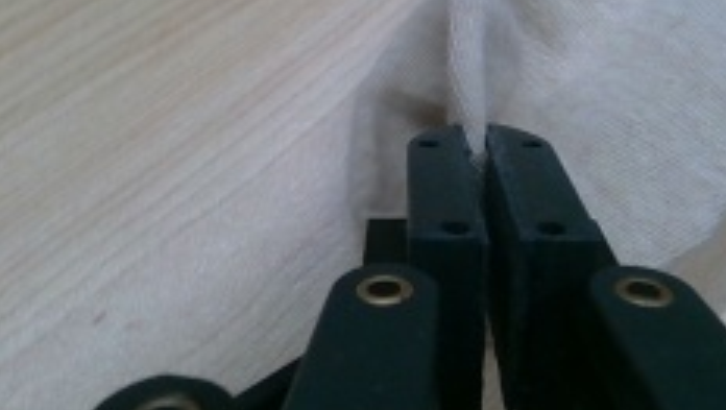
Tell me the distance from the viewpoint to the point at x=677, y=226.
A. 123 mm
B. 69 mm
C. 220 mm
A

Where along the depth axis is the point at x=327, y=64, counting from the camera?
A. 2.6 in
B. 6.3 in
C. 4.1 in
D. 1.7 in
B

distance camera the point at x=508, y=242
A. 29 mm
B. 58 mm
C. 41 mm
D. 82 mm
D

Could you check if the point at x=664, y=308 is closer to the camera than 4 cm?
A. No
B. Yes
A

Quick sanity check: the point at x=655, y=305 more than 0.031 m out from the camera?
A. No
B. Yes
B

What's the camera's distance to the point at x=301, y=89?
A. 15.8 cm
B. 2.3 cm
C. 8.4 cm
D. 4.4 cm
A

